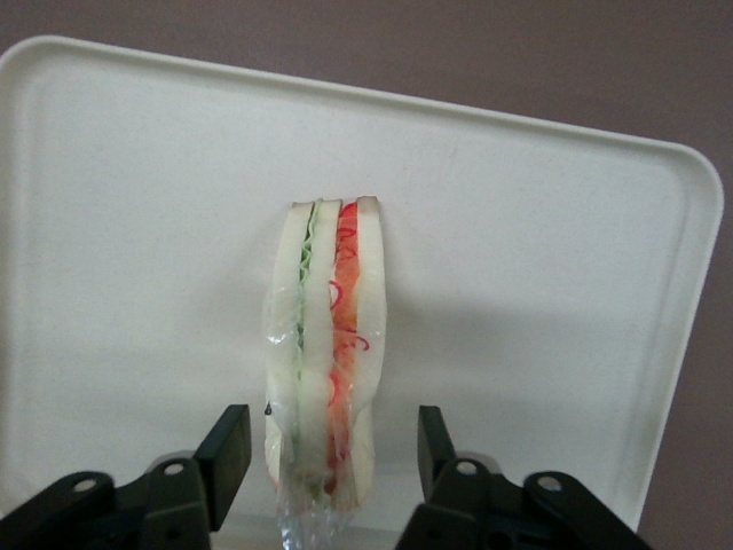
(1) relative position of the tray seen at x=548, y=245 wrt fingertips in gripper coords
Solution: 4.4in to the right, then 2.3in up, then 3.6in forward
